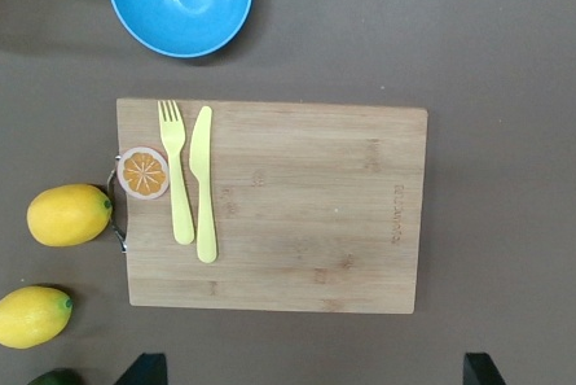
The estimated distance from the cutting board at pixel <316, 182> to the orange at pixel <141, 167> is 19 cm.
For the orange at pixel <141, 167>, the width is 5 cm.
